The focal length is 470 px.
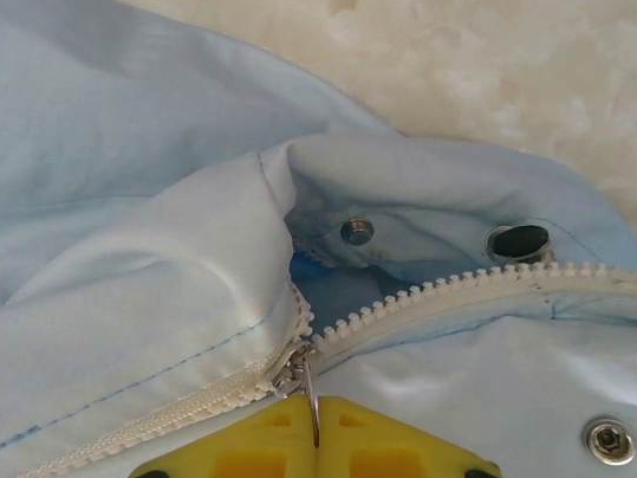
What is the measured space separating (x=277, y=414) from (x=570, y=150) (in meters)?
0.174

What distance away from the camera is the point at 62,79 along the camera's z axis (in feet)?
0.654

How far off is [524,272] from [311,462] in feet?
0.382

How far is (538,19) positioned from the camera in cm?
19.3

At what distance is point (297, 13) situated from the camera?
0.630 ft

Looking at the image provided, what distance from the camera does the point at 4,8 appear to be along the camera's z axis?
193mm

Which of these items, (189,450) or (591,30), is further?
(591,30)

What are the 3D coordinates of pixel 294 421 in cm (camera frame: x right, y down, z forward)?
(-0.4, 3.1, 7.8)

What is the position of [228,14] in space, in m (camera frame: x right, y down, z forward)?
(-0.037, -0.092, 0.191)

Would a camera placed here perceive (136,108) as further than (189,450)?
Yes

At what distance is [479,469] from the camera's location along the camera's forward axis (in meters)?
0.064

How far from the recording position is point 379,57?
193 millimetres

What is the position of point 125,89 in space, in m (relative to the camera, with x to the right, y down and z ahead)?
(-0.083, -0.064, 0.198)

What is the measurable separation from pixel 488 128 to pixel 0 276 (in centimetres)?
22.3

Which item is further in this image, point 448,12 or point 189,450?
point 448,12

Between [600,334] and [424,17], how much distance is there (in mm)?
140

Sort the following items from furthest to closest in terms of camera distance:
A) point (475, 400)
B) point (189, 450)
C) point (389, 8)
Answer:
point (389, 8) → point (475, 400) → point (189, 450)

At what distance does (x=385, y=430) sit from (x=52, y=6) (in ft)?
0.707

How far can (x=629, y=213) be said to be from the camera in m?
0.196

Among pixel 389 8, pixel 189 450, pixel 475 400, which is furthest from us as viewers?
pixel 389 8

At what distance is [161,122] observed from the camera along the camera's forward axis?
0.656ft

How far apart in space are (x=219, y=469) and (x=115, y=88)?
179 millimetres

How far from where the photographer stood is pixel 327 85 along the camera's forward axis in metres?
0.190
